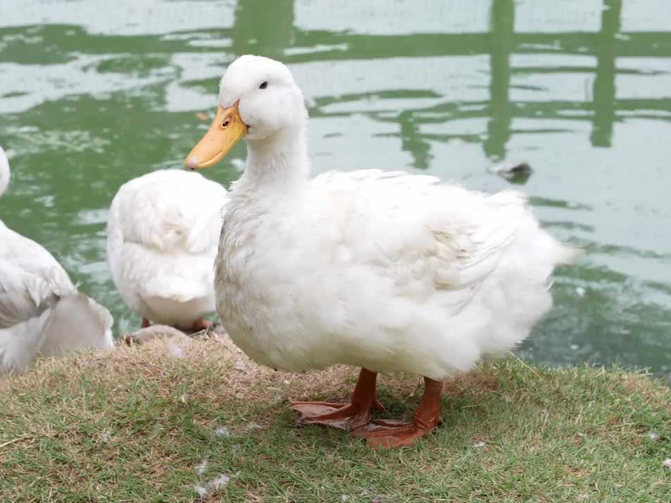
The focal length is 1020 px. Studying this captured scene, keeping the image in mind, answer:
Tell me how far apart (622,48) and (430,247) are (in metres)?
7.11

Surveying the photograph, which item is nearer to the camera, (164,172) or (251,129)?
(251,129)

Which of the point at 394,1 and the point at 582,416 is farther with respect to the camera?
the point at 394,1

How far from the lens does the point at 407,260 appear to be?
372 cm

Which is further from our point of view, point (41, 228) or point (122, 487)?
point (41, 228)

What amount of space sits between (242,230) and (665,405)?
6.51 ft

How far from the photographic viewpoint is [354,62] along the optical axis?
999 centimetres

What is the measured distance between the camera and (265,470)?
3.81 m

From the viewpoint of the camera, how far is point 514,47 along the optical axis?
10.3 m

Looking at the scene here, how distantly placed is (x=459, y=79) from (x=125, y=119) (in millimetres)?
3163

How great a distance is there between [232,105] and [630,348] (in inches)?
130

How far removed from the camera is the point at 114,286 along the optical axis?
6.88 meters

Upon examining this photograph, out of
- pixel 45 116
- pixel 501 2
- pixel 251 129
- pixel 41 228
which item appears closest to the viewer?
pixel 251 129

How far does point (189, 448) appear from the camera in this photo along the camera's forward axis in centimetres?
394

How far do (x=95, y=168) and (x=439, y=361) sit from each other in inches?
204

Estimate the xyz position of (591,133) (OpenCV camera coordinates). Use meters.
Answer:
(2.19, -1.01, 8.68)

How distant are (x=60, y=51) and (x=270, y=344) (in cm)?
756

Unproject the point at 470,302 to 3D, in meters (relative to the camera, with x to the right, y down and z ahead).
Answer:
(0.52, 0.19, 3.88)

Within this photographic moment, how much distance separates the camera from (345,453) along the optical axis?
393 cm

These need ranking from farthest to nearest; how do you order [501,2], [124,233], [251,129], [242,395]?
[501,2] > [124,233] > [242,395] > [251,129]

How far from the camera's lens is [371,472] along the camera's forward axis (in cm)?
378

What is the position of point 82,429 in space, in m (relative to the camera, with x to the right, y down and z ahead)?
(-1.00, 0.70, 4.03)

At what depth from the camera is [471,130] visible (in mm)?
8743
